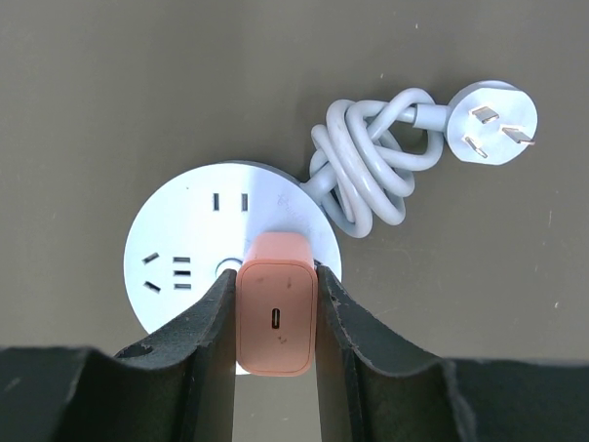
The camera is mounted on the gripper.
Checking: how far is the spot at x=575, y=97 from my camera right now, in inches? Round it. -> Its depth is about 7 inches.
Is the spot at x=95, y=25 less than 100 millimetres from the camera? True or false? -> false
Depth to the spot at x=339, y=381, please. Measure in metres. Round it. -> 0.07 metres.
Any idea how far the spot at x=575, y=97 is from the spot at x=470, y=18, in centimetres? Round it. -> Straight line: 6 centimetres.
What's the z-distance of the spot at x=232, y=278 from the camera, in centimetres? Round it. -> Depth: 13 centimetres.
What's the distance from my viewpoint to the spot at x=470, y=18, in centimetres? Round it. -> I'd say 18 centimetres.
